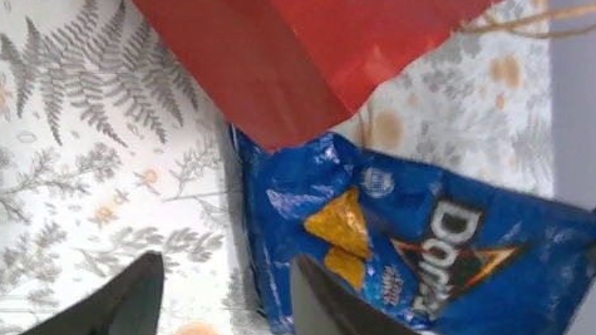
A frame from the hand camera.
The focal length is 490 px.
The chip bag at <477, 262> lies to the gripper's right.
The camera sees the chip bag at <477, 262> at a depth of 343 millimeters.
